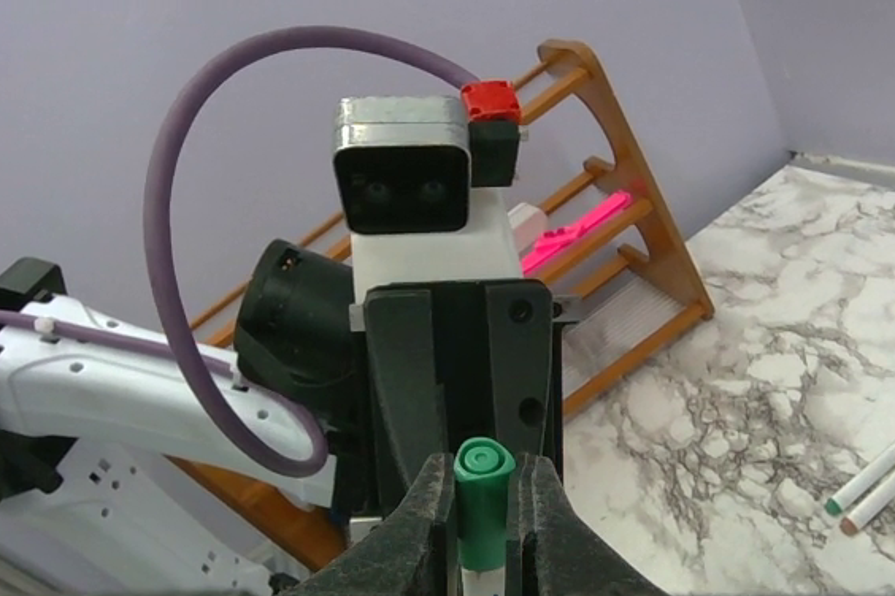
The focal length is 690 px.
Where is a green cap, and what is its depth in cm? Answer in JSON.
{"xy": [483, 465], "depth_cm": 13.1}
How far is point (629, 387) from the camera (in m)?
0.72
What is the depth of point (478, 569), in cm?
14.3
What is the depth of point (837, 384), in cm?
58.3
